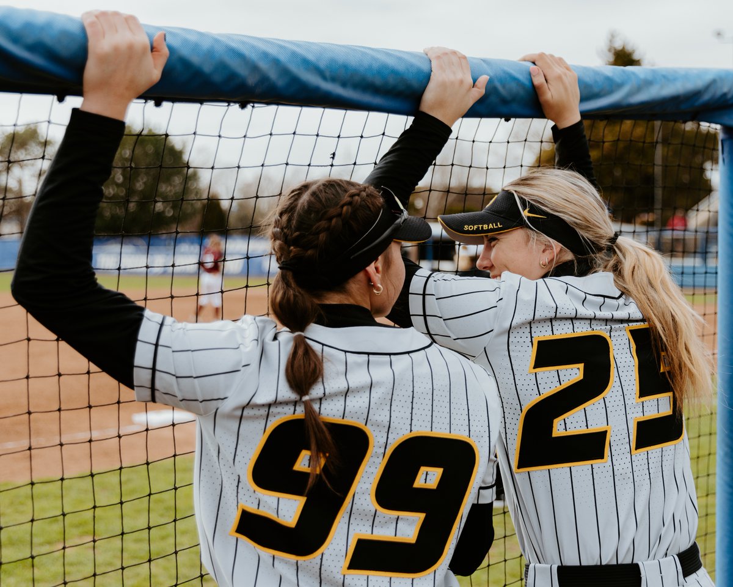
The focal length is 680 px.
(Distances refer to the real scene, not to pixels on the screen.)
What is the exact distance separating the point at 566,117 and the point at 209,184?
125 cm

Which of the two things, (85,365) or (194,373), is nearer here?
(194,373)

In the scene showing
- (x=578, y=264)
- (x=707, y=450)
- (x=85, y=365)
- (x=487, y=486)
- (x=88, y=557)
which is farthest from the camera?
(x=85, y=365)

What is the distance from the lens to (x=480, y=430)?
5.03 feet

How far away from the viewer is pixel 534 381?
5.97ft

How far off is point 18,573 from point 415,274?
372cm

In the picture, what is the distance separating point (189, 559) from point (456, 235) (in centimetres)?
320

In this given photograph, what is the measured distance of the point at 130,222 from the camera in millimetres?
20297

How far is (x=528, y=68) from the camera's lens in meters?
2.31

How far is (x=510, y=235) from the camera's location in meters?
2.08

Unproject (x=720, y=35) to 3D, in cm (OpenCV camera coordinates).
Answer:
(753, -549, 1454)

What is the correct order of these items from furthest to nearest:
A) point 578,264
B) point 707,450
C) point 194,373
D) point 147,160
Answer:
point 147,160 → point 707,450 → point 578,264 → point 194,373

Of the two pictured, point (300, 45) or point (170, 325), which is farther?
point (300, 45)

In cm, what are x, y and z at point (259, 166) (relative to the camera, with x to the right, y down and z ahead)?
(-38, -45, 241)

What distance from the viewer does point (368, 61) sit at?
1.98 meters

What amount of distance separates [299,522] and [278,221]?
0.64 meters

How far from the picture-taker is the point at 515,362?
1.82 m

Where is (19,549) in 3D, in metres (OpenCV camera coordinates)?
(-2.27, 1.67, 4.47)

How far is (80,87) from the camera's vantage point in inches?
62.0

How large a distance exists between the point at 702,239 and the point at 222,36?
81.2ft

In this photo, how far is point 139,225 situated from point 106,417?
50.5 ft

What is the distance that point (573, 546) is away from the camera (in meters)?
1.85

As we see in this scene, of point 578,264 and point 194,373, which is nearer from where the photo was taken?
point 194,373
